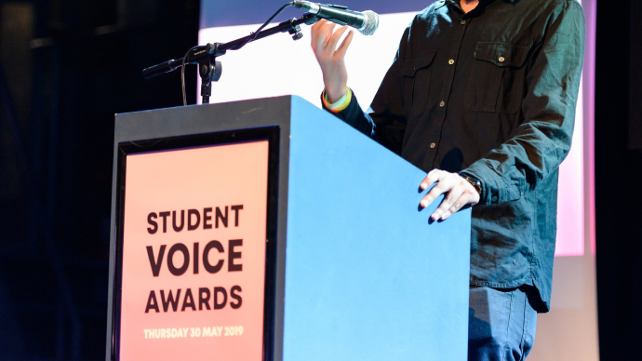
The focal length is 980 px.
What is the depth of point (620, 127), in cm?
288.0
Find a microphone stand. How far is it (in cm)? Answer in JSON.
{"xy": [220, 49], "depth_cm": 219.9}
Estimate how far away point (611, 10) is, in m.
2.952
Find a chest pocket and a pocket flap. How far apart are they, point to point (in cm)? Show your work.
Chest pocket: pixel (497, 78), depth ≈ 228.3 cm
Pocket flap: pixel (502, 53), depth ≈ 229.4 cm
Offset in the image plane ≈ 6.2 cm
Depth offset = 229.4 − 228.3 = 1.1 cm
Straight-line distance = √(offset in the image plane² + depth offset²) = √(6.2² + 1.1²) = 6.3 cm
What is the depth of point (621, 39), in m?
2.915
